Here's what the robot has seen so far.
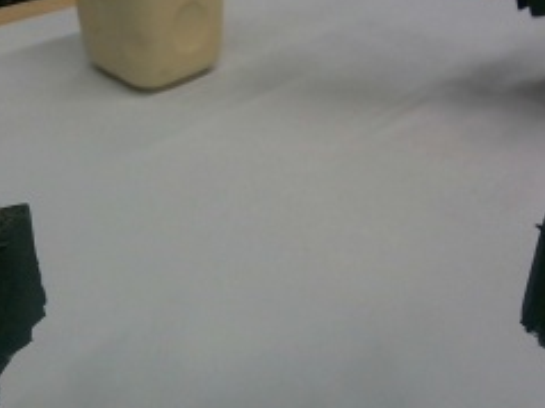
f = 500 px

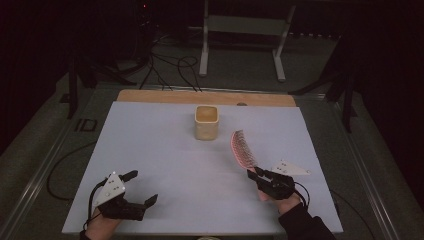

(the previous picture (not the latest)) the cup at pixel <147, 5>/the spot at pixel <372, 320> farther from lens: cup at pixel <147, 5>
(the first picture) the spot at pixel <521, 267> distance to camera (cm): 24.4
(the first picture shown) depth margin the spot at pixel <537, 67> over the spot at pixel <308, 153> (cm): 12.1
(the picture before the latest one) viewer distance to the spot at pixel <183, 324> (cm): 19.9
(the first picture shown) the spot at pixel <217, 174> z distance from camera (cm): 27.7
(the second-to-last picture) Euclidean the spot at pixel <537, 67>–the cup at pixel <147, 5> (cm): 31.8
